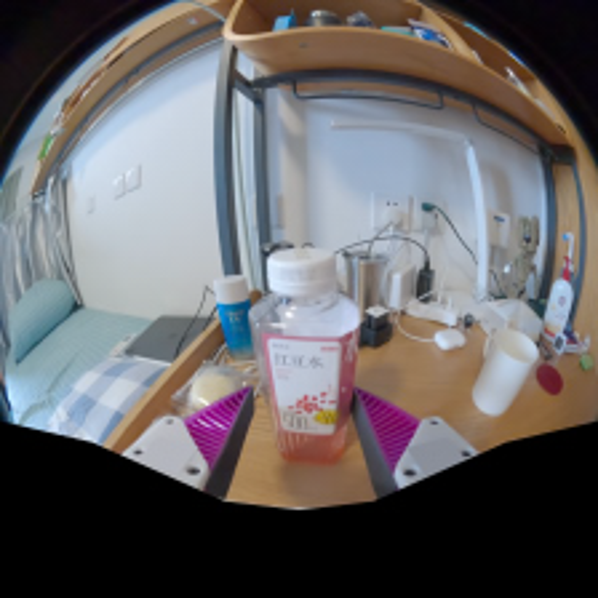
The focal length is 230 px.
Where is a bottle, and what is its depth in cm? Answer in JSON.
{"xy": [305, 332], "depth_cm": 12.4}
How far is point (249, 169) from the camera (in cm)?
45.2
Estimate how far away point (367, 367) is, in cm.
31.5
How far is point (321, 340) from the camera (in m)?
0.123
